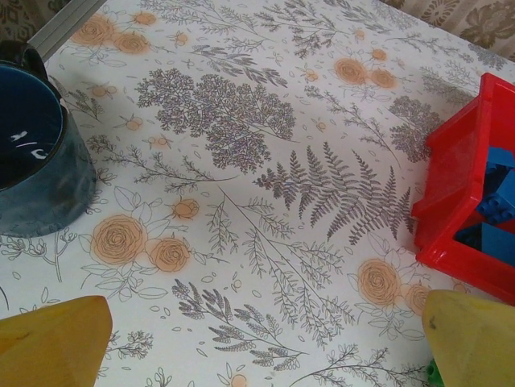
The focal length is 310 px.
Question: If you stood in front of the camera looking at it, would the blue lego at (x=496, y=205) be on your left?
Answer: yes

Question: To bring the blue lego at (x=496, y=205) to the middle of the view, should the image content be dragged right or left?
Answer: left

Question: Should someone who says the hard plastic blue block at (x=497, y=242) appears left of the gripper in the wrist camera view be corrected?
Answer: yes

